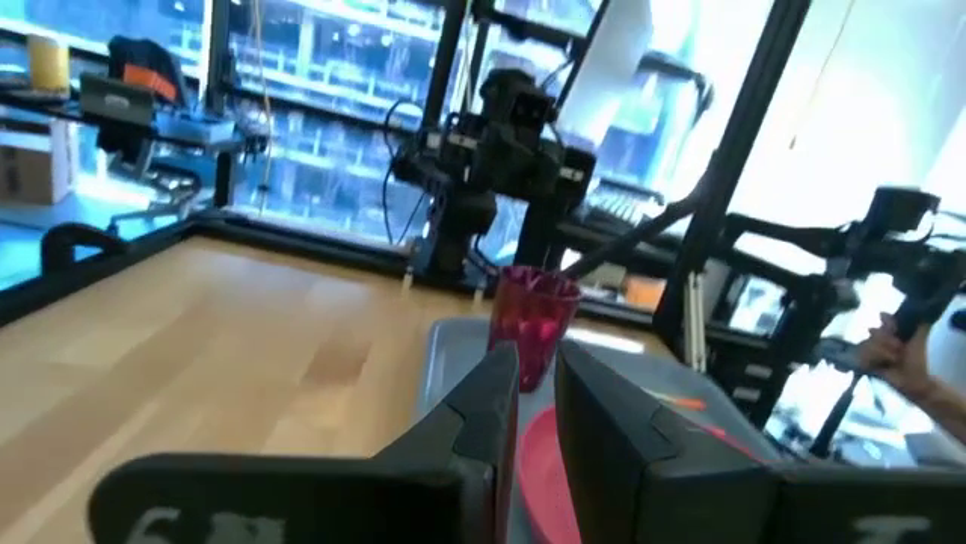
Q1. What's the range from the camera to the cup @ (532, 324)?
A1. 0.480m

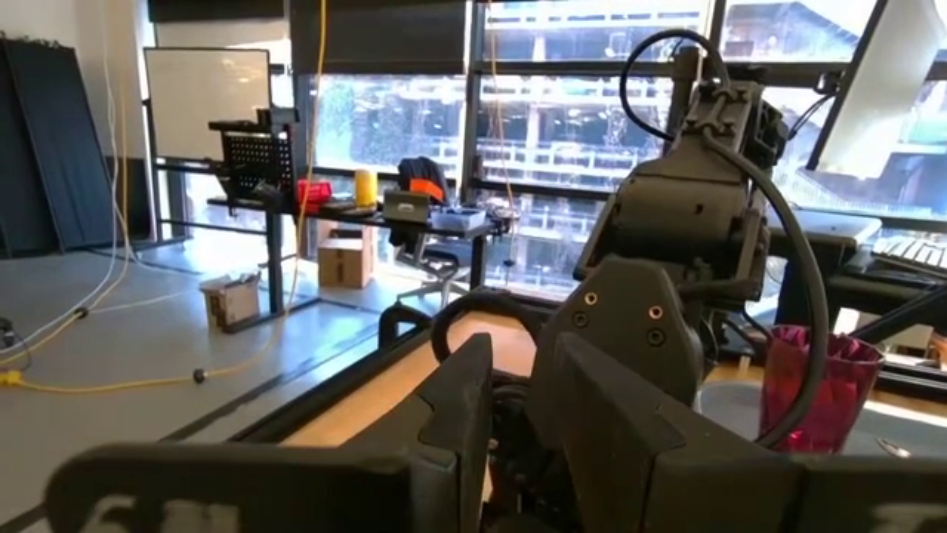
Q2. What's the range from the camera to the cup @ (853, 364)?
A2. 0.395m

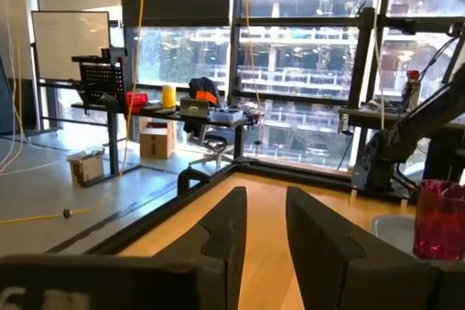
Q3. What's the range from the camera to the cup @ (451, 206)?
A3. 0.410m

